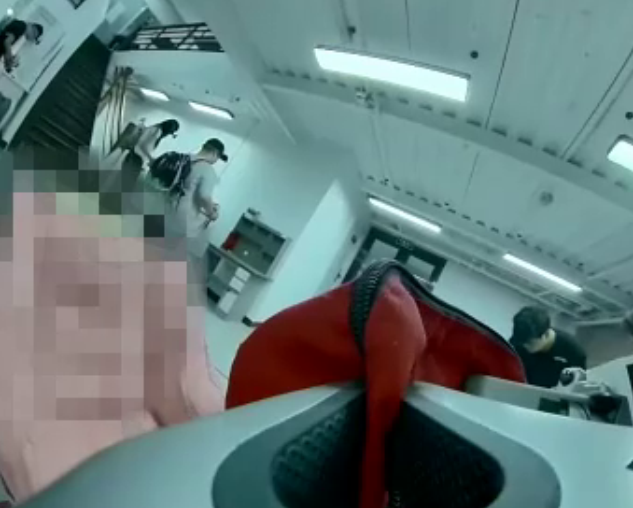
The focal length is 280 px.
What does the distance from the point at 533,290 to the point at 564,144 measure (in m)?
3.317

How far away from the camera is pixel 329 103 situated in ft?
10.511

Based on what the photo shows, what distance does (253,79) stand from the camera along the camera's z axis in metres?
3.189

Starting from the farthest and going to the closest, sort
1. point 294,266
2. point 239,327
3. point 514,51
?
1. point 294,266
2. point 239,327
3. point 514,51

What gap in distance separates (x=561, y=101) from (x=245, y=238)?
3899 millimetres

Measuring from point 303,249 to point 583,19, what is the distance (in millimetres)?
3811

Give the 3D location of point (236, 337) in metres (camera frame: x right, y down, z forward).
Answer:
(-0.948, 0.960, 3.257)

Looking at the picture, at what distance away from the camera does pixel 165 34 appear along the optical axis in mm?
4063

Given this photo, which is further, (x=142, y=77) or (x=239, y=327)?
(x=142, y=77)

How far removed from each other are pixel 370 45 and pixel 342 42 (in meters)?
0.274

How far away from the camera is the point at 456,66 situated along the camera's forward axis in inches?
68.47

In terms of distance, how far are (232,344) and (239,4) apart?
356.4cm

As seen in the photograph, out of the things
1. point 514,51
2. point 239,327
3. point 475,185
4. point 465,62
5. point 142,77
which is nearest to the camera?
point 514,51

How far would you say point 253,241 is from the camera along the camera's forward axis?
400.8 centimetres

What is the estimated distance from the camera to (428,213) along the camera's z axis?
13.368 feet

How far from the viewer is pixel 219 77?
13.262 ft

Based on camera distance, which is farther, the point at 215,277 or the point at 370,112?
the point at 215,277

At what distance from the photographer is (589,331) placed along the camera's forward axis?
3.663 metres

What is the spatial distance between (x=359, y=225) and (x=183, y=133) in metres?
3.752

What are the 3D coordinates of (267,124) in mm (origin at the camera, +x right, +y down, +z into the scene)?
(-870, -2182, 4590)

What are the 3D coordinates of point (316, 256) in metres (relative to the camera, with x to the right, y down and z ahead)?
(-0.004, 0.044, 4.480)

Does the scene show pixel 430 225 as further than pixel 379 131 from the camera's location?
Yes

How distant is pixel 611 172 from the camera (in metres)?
1.524
